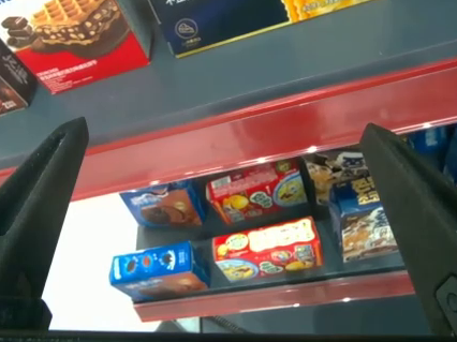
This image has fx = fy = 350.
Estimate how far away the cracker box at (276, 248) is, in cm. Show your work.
Actual span ≈ 14.4 cm
Edge pixels: (215, 262), (318, 240)
Span in the image = √((318 − 215)² + (262 − 240)²) = 105 px
Depth = focal length × actual span ÷ span in the image = 350 × 14.4 ÷ 105 = 48.0 cm
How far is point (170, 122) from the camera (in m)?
0.23
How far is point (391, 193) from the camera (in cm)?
10.7
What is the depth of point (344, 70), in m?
0.21
